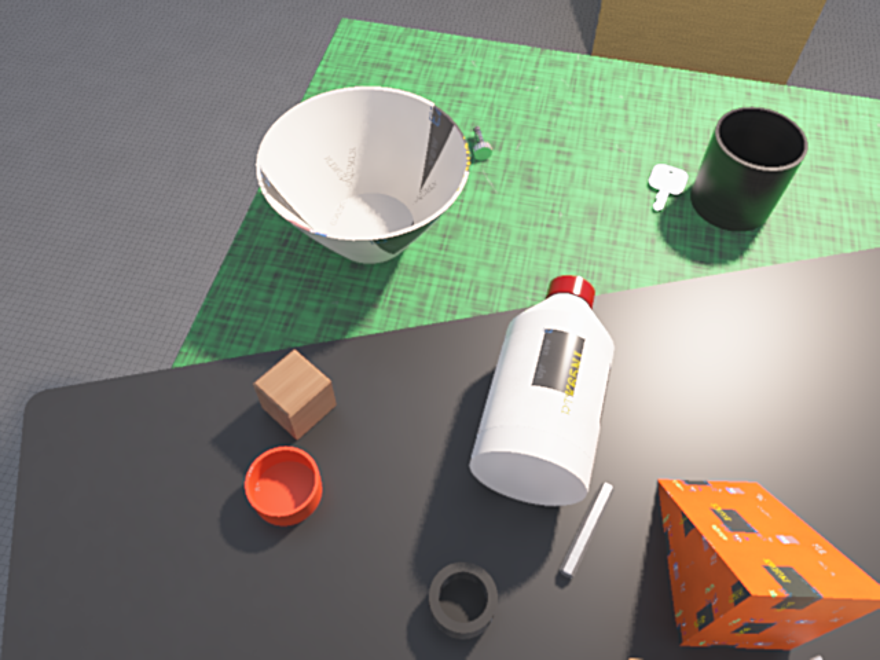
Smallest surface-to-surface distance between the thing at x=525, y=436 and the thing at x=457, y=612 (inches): 1.9
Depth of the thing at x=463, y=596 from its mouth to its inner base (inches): 0.5
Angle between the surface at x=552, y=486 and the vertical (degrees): 0
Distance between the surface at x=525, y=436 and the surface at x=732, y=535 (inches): 4.3
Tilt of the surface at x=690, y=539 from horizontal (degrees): 90
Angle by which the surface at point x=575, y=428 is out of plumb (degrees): 56
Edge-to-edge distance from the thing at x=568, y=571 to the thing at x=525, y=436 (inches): 0.5
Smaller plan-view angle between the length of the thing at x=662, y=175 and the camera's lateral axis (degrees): 66
